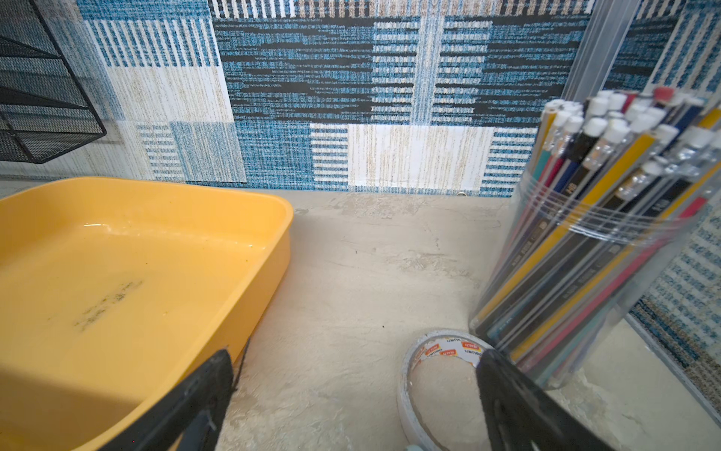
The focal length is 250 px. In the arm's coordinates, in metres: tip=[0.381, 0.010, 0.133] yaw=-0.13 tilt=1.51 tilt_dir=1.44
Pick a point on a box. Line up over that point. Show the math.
Box: pixel (117, 253)
Spot straight below the gripper: below the image
Offset right in the image ≈ -0.312 m
Offset up in the image ≈ 0.205 m
Image right, in the arm's axes = (cos(yaw), sin(yaw)) = (cos(-0.13), sin(-0.13)) = (0.992, -0.130)
Image up, in the arm's axes = (-sin(yaw), cos(yaw)) = (0.130, 0.992)
Move = offset right × image right + offset up × image up = -0.312 × (0.992, -0.130) + 0.205 × (0.130, 0.992) = (-0.283, 0.244) m
Goal = tip + move = (0.381, 0.010) + (-0.283, 0.244) = (0.098, 0.254) m
Distance to move = √((-0.283)² + 0.244²) = 0.374 m
Lined up before the move (within 0.02 m)? 0.374 ≥ 0.02, so no
